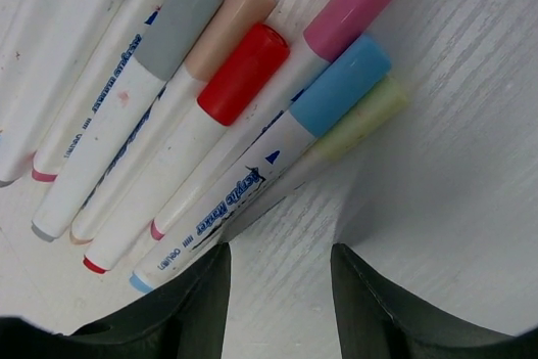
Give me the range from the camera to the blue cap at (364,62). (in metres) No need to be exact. Around 0.11 metres.
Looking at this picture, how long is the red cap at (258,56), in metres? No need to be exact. That's around 0.03 metres.
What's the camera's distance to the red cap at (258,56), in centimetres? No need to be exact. 11 centimetres.
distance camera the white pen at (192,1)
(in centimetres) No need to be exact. 11 centimetres from the camera.
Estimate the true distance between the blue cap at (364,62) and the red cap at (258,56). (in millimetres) The distance is about 30 millimetres.
